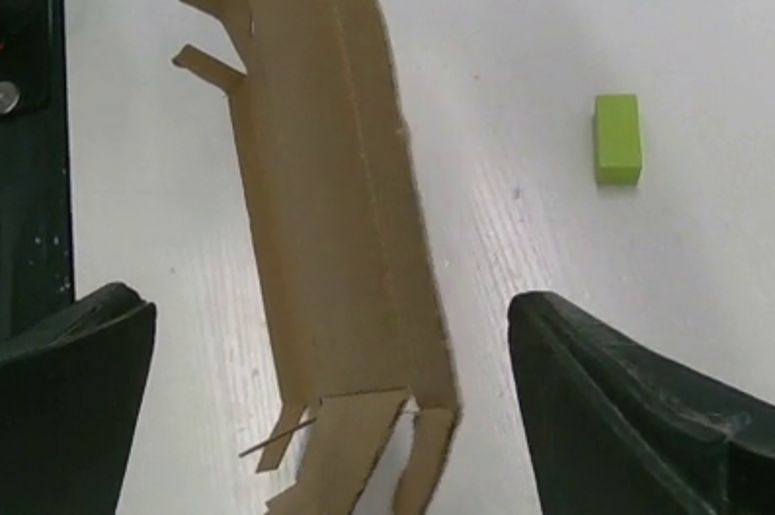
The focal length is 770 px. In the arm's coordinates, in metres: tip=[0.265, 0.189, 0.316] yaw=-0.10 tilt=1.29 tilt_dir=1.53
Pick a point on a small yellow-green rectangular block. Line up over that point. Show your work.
Small yellow-green rectangular block: at (617, 133)
Spot straight below the gripper: (450, 462)
Offset right in the image ≈ 0.112 m
Offset up in the image ≈ 0.184 m
Image right, in the arm's axes = (cos(yaw), sin(yaw)) = (cos(-0.10), sin(-0.10)) = (0.995, -0.100)
Image up, in the arm's axes = (-sin(yaw), cos(yaw)) = (0.100, 0.995)
Move = offset right × image right + offset up × image up = 0.112 × (0.995, -0.100) + 0.184 × (0.100, 0.995) = (0.130, 0.172) m
Goal = tip + move = (0.265, 0.189) + (0.130, 0.172) = (0.395, 0.361) m
Distance to move = √(0.130² + 0.172²) = 0.216 m
Lined up to begin with (within 0.02 m)? 0.216 ≥ 0.02, so no
